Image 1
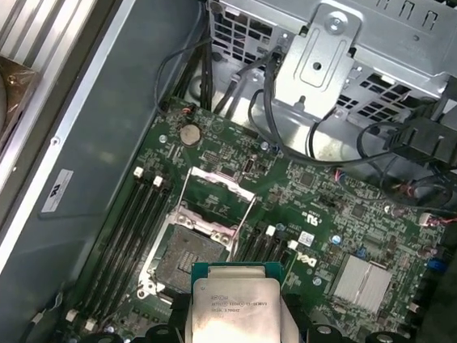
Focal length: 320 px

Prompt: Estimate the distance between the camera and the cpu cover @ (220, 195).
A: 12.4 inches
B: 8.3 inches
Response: A

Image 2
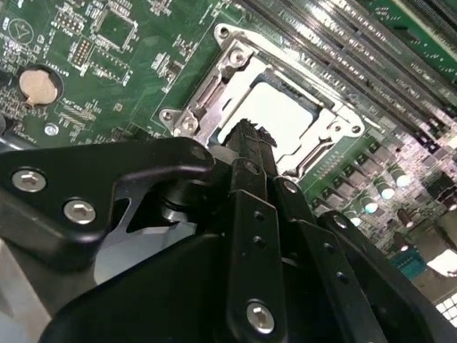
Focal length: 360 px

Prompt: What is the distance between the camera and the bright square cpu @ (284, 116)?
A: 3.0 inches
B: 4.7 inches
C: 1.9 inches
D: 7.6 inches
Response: D

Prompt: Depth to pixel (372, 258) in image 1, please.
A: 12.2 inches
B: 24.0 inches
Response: A

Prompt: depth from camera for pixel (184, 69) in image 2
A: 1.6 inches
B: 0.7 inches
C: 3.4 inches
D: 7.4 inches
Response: D

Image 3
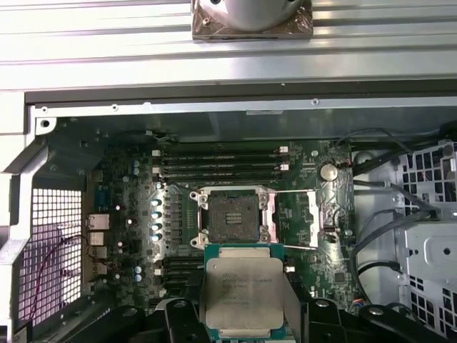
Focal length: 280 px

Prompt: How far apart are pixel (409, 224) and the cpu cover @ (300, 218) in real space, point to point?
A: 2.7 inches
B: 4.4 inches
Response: B

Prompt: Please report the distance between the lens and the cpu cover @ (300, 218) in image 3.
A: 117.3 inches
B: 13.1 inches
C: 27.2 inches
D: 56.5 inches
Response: B

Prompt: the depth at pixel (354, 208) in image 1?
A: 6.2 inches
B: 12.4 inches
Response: B

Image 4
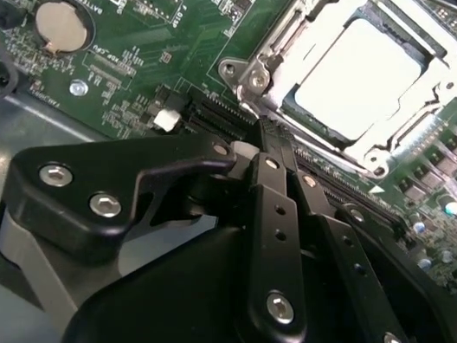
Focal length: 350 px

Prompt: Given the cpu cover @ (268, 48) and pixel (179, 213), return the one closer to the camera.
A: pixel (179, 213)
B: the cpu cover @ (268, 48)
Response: A

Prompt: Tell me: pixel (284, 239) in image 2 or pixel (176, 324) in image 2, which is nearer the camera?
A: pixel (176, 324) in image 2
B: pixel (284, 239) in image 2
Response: A

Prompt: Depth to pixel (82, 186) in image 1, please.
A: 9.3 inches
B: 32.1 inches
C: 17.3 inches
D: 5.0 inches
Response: A

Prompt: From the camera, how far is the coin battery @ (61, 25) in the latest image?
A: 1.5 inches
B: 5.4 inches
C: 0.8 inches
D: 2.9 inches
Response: B

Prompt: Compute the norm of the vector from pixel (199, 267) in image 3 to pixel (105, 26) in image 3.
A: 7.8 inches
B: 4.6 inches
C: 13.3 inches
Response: C

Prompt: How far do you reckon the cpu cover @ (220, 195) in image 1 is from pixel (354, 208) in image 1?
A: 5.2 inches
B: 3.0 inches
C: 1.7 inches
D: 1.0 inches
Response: A

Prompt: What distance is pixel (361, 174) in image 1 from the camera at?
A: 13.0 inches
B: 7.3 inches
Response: A

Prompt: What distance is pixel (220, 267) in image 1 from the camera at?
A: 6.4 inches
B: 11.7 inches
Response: A

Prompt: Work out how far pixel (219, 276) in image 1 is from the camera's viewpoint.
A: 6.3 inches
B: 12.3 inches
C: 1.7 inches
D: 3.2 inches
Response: A

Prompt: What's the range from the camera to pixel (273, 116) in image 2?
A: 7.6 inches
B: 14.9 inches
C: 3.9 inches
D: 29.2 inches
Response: A

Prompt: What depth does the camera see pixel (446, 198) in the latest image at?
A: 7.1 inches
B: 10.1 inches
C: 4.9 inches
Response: A

